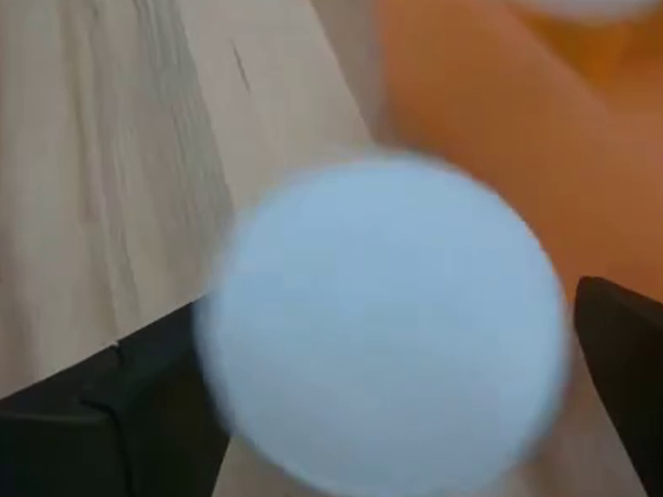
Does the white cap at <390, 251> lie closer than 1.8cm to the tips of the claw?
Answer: No.
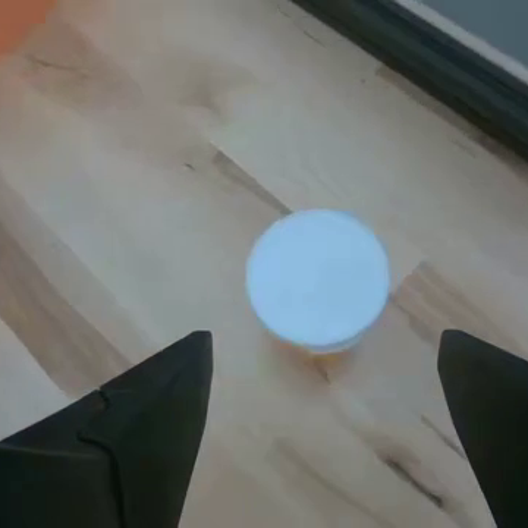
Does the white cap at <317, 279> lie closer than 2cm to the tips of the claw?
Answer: No.
